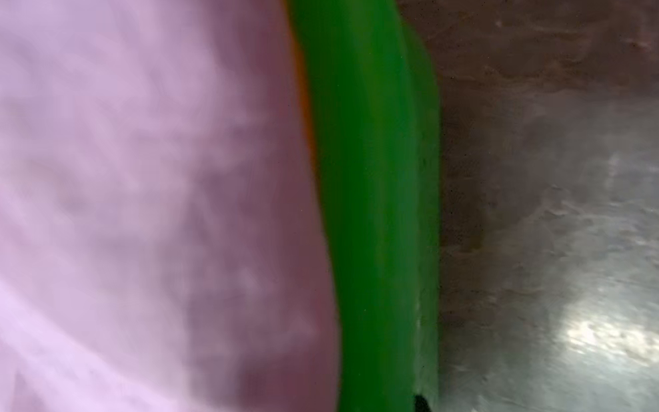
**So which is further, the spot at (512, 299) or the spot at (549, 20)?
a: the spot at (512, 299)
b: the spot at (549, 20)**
a

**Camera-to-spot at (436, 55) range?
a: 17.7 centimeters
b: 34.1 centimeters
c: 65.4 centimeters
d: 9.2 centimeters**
a

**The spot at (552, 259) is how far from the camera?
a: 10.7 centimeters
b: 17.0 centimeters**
b

